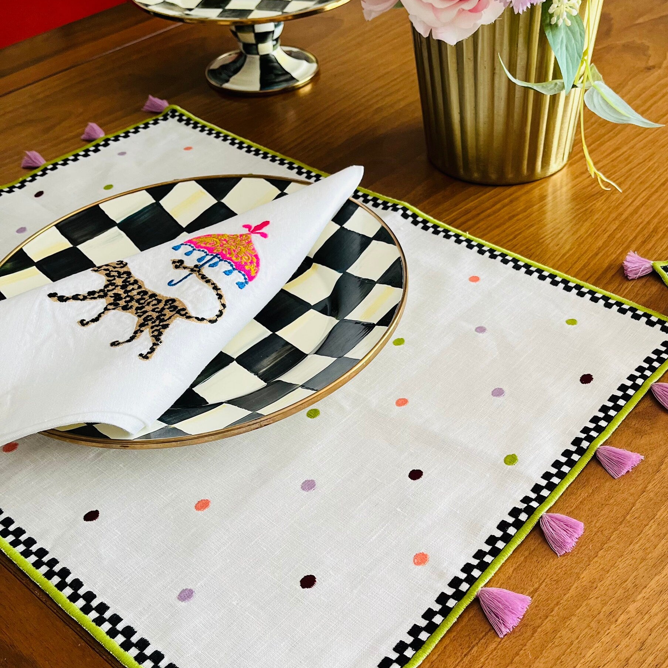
Lengthwise, the embroidered leopard at x=143, y=303 comes in at around 13 cm.
